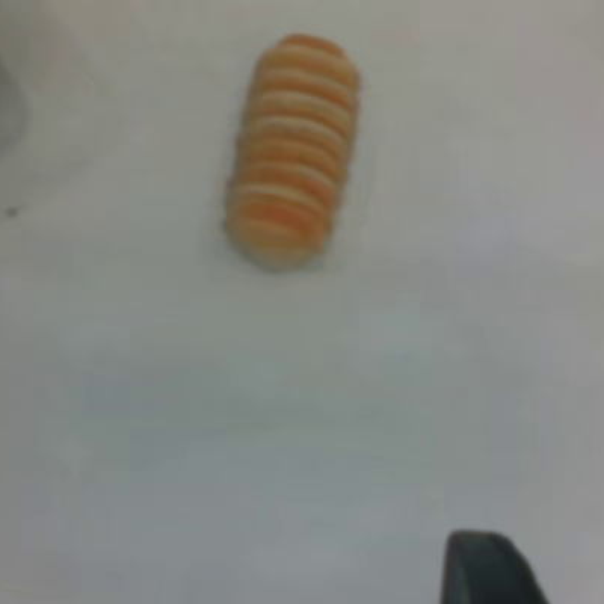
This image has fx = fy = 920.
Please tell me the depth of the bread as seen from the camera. 49.2 centimetres.
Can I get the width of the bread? 6.4 centimetres.
